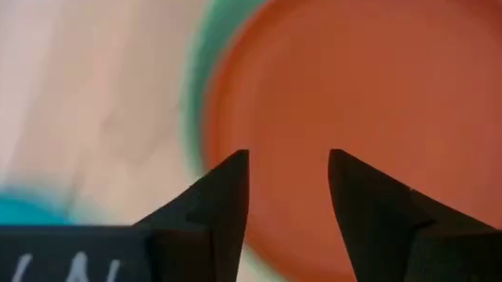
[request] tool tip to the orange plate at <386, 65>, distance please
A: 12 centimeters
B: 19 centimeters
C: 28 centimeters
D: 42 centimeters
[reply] A: 12 centimeters
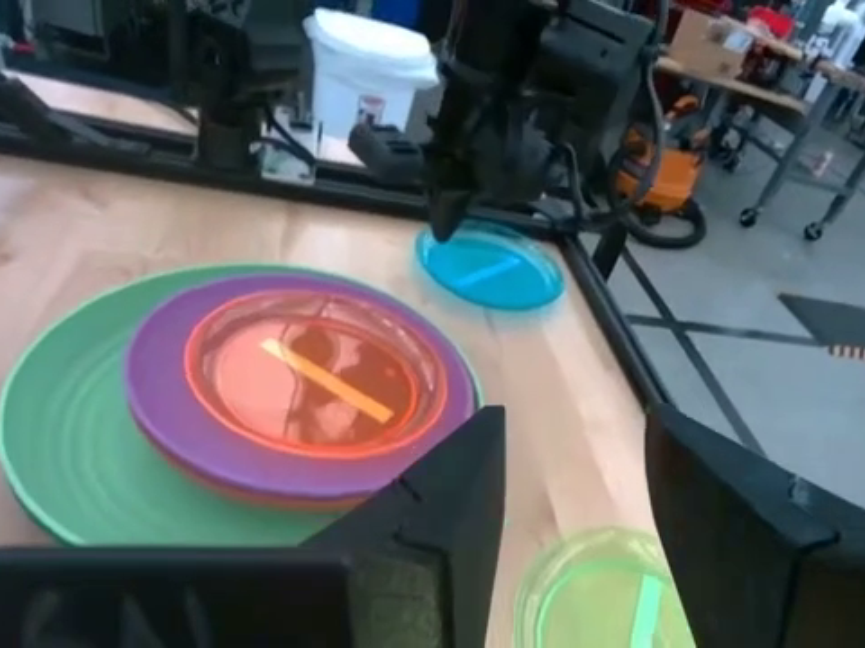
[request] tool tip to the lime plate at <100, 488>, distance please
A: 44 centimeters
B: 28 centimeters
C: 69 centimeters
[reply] B: 28 centimeters
